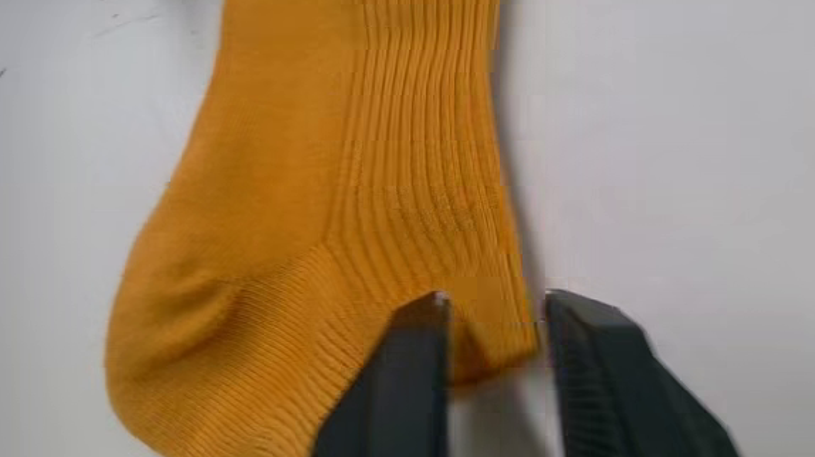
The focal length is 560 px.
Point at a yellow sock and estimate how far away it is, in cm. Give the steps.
Position in the image: (335, 193)
Edge pixels: (158, 207), (509, 207)
Span in pixels = 509 - 158 = 351 px
True span ≈ 7.6 cm
Depth = focal length × true span / span in pixels = 560 × 7.6 / 351 = 12.1 cm
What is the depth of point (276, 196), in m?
0.123
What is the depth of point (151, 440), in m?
0.106
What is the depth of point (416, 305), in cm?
9.1
